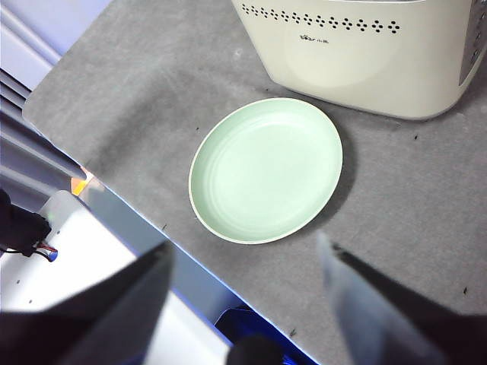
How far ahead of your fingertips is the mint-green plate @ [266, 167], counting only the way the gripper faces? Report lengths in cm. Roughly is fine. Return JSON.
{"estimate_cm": 30}
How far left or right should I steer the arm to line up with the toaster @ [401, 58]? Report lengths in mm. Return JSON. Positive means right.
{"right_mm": 135}
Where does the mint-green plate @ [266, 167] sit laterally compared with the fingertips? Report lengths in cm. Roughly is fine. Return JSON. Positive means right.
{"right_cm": 2}
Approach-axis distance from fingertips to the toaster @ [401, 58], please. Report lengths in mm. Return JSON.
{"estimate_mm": 208}
